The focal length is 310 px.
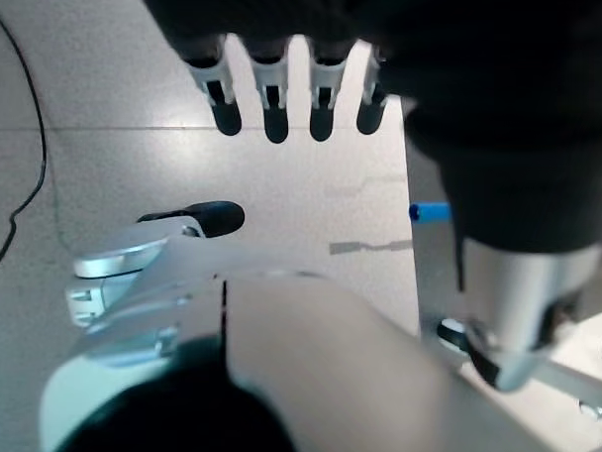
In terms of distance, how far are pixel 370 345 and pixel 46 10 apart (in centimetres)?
73.9

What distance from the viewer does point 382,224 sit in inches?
31.19

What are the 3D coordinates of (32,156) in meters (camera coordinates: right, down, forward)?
(-0.446, -0.115, 0.534)

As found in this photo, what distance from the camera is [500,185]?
63 millimetres

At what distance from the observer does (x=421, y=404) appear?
91mm

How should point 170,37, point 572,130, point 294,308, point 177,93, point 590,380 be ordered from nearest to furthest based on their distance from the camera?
point 572,130 → point 170,37 → point 294,308 → point 590,380 → point 177,93

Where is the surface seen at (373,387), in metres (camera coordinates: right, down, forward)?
(0.023, 0.050, 0.094)

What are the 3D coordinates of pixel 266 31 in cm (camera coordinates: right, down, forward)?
(-0.8, -4.6, 7.6)

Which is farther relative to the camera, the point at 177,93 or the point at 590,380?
the point at 177,93

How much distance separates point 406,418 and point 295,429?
0.032 metres

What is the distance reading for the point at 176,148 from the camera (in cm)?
60.6

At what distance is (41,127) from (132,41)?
0.216 metres

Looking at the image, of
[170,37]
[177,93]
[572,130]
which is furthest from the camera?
[177,93]

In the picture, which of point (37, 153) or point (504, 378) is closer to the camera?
point (504, 378)

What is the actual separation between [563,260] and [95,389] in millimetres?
136

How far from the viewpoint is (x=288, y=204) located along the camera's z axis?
683 millimetres

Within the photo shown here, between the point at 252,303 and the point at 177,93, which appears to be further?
the point at 177,93

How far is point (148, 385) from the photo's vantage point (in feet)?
0.324

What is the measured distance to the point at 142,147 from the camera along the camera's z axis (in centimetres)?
58.7

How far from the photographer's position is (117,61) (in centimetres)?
57.4

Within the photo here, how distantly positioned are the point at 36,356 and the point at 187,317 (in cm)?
61.7

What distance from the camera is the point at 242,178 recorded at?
2.120 ft

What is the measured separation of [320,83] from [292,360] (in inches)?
4.55
